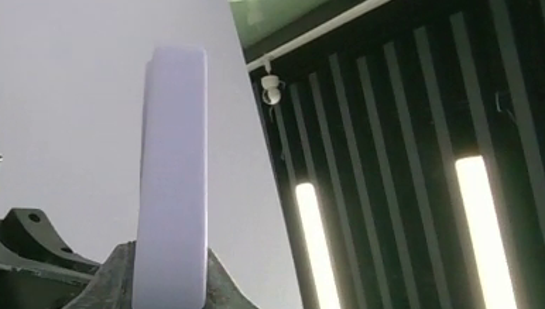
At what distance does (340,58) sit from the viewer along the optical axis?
264.8 centimetres

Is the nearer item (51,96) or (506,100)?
(51,96)

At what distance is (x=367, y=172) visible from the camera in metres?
2.629

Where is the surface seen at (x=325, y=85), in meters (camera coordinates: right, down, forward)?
(0.217, -0.302, 2.756)

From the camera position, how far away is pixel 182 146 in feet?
0.381

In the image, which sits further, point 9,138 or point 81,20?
point 81,20

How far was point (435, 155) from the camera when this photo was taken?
2.365 meters

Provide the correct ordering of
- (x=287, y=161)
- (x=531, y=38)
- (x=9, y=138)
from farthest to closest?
(x=287, y=161)
(x=531, y=38)
(x=9, y=138)

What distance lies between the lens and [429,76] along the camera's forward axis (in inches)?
88.15

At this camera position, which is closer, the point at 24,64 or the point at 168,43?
the point at 24,64

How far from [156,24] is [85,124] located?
0.698 feet

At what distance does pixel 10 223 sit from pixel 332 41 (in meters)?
2.371

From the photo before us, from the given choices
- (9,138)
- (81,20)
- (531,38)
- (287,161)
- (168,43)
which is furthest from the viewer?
(287,161)

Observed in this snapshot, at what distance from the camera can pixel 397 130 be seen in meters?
2.491

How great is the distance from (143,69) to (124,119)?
9.0cm

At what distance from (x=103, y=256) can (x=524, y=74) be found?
1.503 metres

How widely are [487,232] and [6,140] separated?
1721 mm

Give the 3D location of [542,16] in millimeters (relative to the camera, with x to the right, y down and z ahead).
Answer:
(777, -403, 1933)

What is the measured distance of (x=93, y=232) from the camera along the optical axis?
88.6cm

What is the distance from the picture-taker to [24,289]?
247mm

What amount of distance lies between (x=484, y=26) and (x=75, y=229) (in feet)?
5.510

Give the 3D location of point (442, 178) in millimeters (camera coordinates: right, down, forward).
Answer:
(604, 90, 2331)

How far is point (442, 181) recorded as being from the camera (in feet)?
7.659
